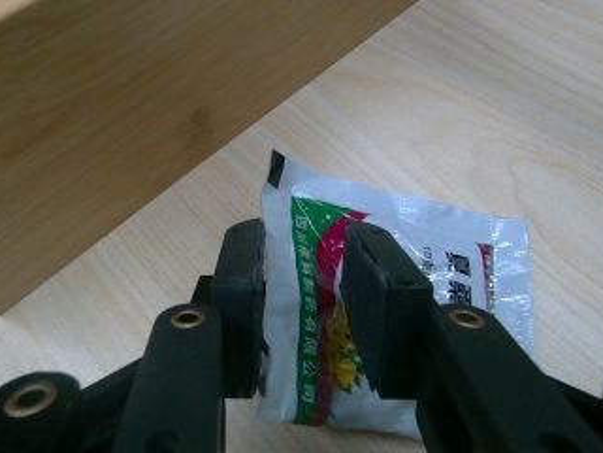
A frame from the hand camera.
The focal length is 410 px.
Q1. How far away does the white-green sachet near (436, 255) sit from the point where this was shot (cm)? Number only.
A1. 10.6

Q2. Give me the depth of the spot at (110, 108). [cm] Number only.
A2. 10.0

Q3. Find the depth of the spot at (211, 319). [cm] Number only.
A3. 6.8

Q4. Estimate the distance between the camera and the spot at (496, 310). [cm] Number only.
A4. 11.8

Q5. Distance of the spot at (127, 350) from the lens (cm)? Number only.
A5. 11.5

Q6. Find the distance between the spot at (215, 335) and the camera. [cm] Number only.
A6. 6.4

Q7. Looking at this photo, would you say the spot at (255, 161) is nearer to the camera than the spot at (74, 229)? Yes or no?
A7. no

